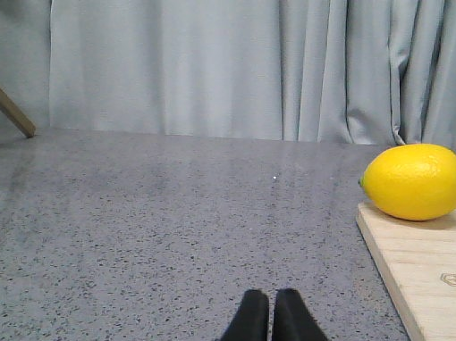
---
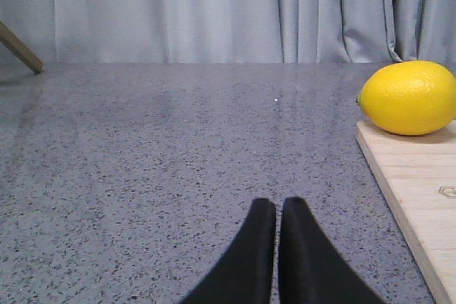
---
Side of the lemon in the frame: right.
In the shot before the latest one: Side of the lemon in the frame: right.
